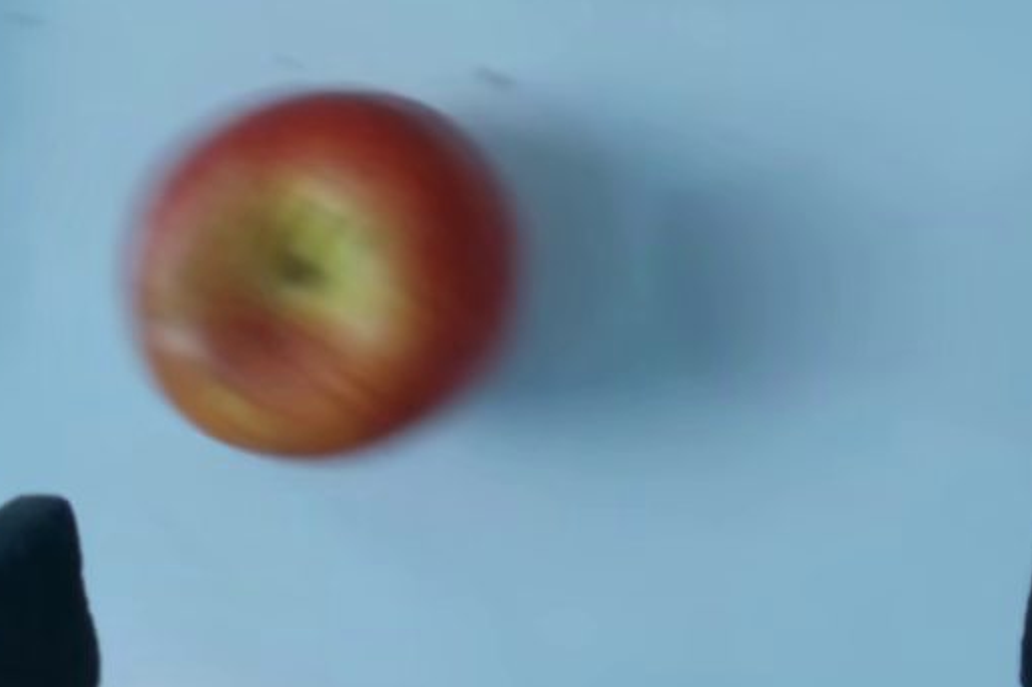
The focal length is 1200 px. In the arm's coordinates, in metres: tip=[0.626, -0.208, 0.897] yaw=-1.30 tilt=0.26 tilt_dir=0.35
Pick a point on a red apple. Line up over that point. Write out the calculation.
Red apple: pixel (323, 251)
Where the gripper would land: (545, 252)
Offset right in the image ≈ -0.040 m
Offset up in the image ≈ 0.011 m
Image right, in the arm's axes = (cos(yaw), sin(yaw)) = (cos(-1.30), sin(-1.30)) = (0.267, -0.964)
Image up, in the arm's axes = (-sin(yaw), cos(yaw)) = (0.964, 0.267)
Move = offset right × image right + offset up × image up = -0.040 × (0.267, -0.964) + 0.011 × (0.964, 0.267) = (0.000, 0.041) m
Target = tip + move = (0.626, -0.208) + (0.000, 0.041) = (0.626, -0.167) m
Length of the move = √(0.000² + 0.041²) = 0.041 m
Lined up before moving (within 0.02 m)? 0.041 ≥ 0.02, so no
